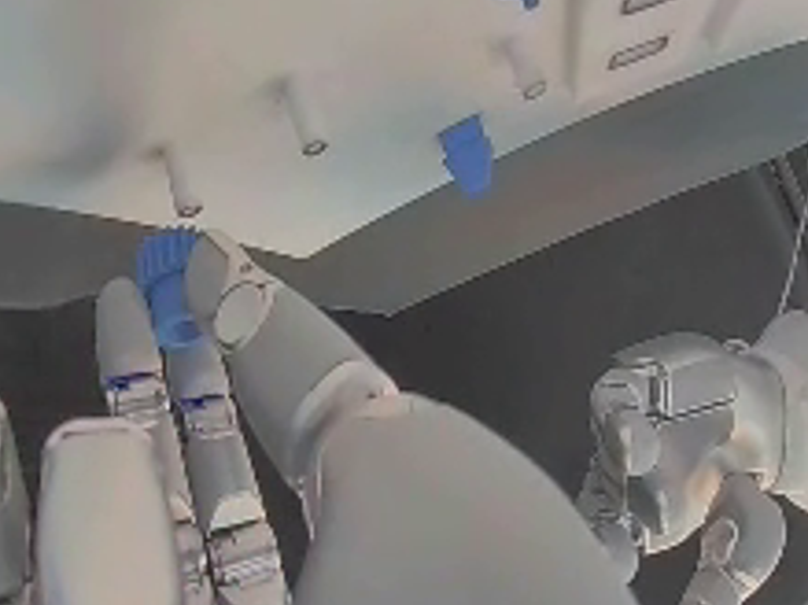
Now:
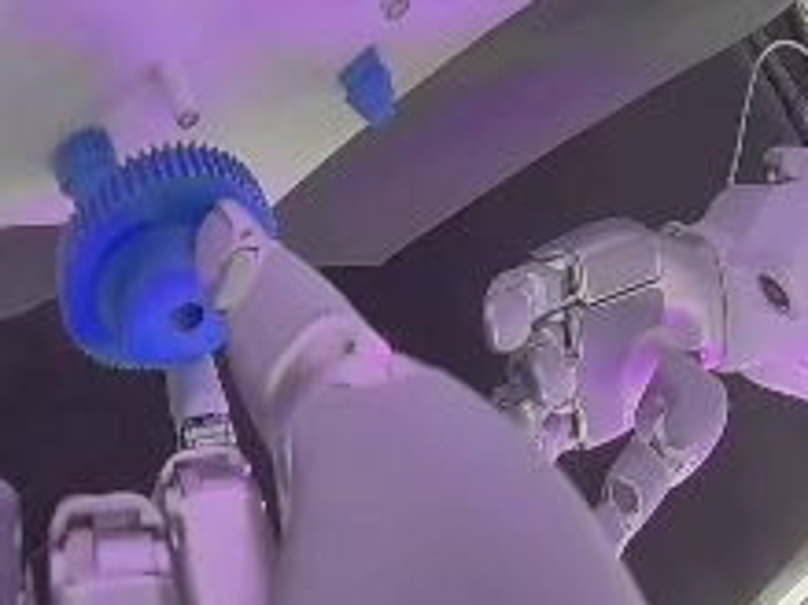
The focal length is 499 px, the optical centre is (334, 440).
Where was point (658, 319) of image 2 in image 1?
[725, 437]
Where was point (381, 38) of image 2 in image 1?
[491, 109]
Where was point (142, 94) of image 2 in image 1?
[260, 106]
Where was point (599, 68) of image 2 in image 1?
[647, 169]
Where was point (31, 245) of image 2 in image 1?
[87, 237]
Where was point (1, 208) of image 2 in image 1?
[73, 191]
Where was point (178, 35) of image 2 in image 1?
[322, 53]
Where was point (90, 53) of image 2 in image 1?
[230, 44]
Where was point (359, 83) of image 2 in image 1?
[462, 147]
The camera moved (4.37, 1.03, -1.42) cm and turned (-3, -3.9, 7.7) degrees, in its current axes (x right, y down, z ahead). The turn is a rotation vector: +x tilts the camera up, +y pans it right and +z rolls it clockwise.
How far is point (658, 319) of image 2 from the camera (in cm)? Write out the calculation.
In image 1: (725, 437)
Lens distortion: too large to triangulate
Depth ≈ 19.5 cm
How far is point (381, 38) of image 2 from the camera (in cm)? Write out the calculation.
In image 1: (491, 109)
Lens distortion: too large to triangulate
Depth ≈ 19.9 cm
